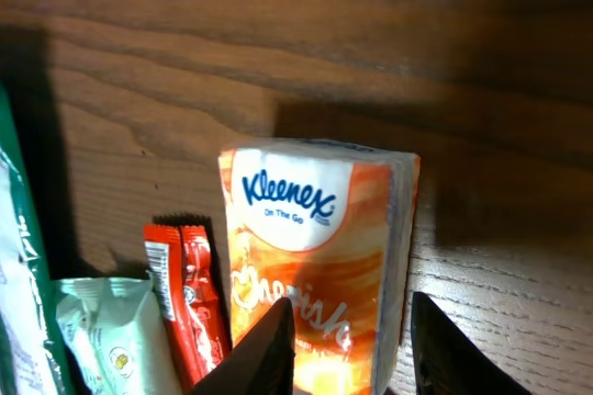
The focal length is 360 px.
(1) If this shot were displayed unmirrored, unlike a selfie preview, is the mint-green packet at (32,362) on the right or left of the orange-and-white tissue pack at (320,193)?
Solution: left
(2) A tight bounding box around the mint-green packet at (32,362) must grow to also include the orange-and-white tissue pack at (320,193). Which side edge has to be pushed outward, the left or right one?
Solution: right
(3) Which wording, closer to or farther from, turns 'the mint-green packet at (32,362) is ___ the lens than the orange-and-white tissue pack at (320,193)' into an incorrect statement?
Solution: closer to
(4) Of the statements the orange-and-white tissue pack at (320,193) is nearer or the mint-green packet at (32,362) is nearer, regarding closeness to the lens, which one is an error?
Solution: the mint-green packet is nearer
